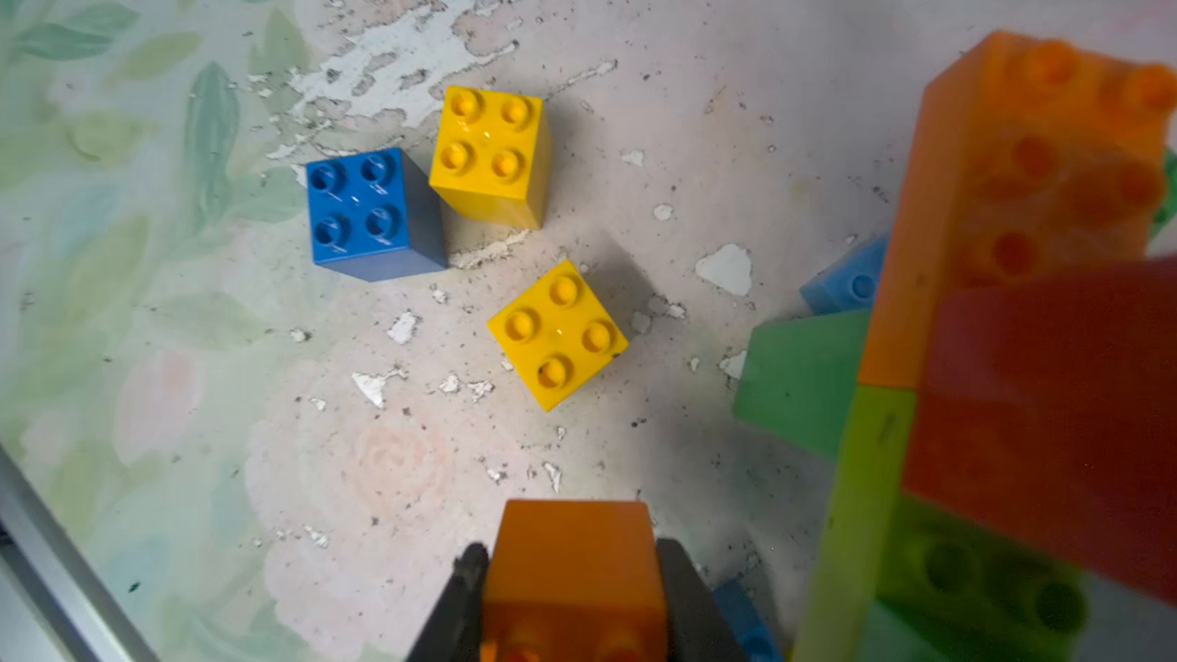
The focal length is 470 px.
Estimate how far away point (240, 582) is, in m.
0.178
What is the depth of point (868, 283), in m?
0.156
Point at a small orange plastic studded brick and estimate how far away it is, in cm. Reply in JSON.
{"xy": [557, 334], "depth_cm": 14.3}
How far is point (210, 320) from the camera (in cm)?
19.0
